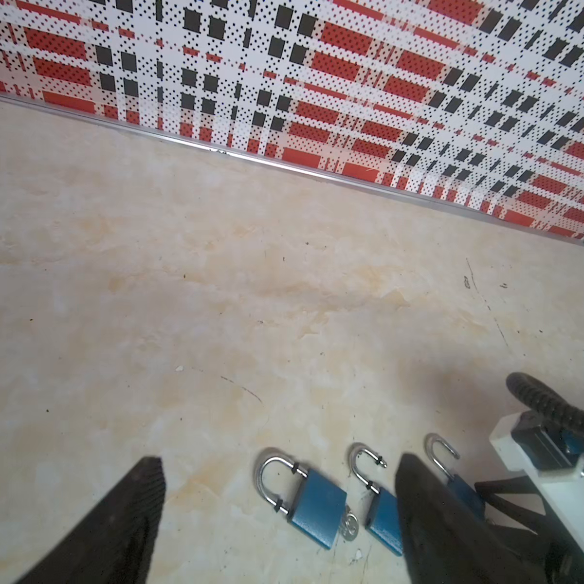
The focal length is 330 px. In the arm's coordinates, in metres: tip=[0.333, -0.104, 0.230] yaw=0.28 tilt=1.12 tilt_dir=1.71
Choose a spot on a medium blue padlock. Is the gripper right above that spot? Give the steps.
Medium blue padlock: at (383, 526)
Spot straight below the gripper: (200, 522)
Offset right in the picture ~ 0.157 m
Offset up in the picture ~ -0.003 m
Picture right, in the arm's axes = (cos(yaw), sin(yaw)) = (cos(0.28), sin(0.28)) = (0.961, 0.276)
Picture up, in the arm's axes = (-sin(yaw), cos(yaw)) = (-0.276, 0.961)
Move = offset right * picture right + offset up * picture up = 0.157 * (0.961, 0.276) + (-0.003) * (-0.276, 0.961) = (0.152, 0.040) m
New position = tip + move = (0.333, -0.104) + (0.152, 0.040) = (0.485, -0.064) m
Length of the move = sqrt(0.152**2 + 0.040**2) = 0.157 m
Lined up (within 0.02 m)? 0.157 >= 0.02, so no
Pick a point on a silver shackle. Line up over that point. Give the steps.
Silver shackle: at (360, 448)
Spot straight below the gripper: (200, 522)
Offset right in the picture ~ 0.151 m
Offset up in the picture ~ 0.058 m
Picture right, in the arm's axes = (cos(yaw), sin(yaw)) = (cos(0.28), sin(0.28)) = (0.961, 0.276)
Picture up, in the arm's axes = (-sin(yaw), cos(yaw)) = (-0.276, 0.961)
Move = offset right * picture right + offset up * picture up = 0.151 * (0.961, 0.276) + 0.058 * (-0.276, 0.961) = (0.129, 0.097) m
New position = tip + move = (0.333, -0.104) + (0.129, 0.097) = (0.462, -0.007) m
Length of the move = sqrt(0.129**2 + 0.097**2) = 0.161 m
Lined up to begin with (within 0.02 m)? 0.161 >= 0.02, so no
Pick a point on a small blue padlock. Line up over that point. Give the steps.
Small blue padlock: at (318, 512)
Spot straight below the gripper: (200, 522)
Offset right in the picture ~ 0.097 m
Offset up in the picture ~ 0.007 m
Picture right, in the arm's axes = (cos(yaw), sin(yaw)) = (cos(0.28), sin(0.28)) = (0.961, 0.276)
Picture up, in the arm's axes = (-sin(yaw), cos(yaw)) = (-0.276, 0.961)
Move = offset right * picture right + offset up * picture up = 0.097 * (0.961, 0.276) + 0.007 * (-0.276, 0.961) = (0.091, 0.033) m
New position = tip + move = (0.333, -0.104) + (0.091, 0.033) = (0.424, -0.071) m
Length of the move = sqrt(0.091**2 + 0.033**2) = 0.097 m
Lined up to begin with (within 0.02 m)? 0.097 >= 0.02, so no
